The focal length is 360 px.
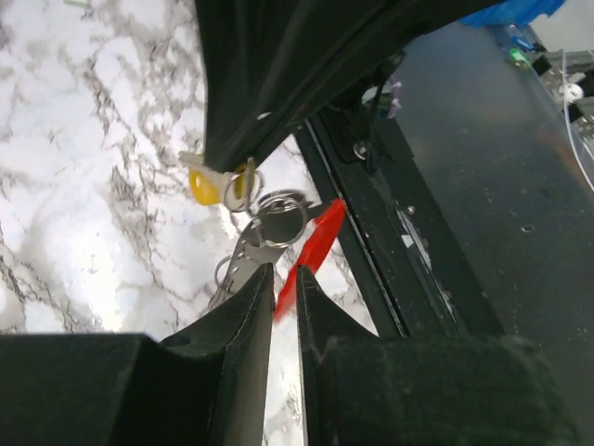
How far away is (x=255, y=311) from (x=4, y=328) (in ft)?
1.00

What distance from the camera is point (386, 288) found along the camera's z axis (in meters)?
0.42

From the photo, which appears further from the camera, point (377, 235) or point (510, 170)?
point (510, 170)

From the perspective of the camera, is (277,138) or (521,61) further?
(521,61)

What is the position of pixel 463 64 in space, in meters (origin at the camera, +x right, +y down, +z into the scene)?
(0.285, -0.283, 0.626)

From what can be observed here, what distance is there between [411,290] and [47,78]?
1.524 feet

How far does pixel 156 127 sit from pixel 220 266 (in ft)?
0.57

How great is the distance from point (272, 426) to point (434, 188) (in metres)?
0.35

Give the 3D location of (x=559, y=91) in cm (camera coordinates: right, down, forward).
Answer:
(48.8, -25.5, 67.5)

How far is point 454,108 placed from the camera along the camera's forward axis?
0.57 meters

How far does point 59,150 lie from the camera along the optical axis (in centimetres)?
35.9

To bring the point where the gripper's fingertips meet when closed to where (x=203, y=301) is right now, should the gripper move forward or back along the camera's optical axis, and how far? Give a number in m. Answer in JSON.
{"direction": "forward", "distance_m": 0.198}

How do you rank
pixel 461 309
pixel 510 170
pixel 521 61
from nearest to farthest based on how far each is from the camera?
pixel 461 309
pixel 510 170
pixel 521 61

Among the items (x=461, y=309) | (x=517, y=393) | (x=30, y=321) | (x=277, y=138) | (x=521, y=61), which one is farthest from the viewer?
(x=521, y=61)

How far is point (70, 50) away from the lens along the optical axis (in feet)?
1.33

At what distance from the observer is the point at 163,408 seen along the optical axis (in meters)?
0.04

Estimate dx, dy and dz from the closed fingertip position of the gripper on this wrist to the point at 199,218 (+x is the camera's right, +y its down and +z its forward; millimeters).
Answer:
(-98, -28, 228)

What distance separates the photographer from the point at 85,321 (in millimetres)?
310

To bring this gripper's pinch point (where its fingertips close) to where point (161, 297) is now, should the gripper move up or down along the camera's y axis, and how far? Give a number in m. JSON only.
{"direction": "down", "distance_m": 0.047}

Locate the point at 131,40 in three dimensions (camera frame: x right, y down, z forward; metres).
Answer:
(-0.204, -0.226, 0.435)

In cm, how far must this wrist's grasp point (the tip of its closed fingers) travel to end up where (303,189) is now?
29.0

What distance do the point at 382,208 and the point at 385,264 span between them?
0.07 metres

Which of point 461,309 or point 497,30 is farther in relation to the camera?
point 497,30

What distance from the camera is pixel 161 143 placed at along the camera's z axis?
0.40 metres

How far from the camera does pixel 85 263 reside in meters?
0.33

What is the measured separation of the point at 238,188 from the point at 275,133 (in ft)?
0.09

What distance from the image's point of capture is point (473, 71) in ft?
2.06
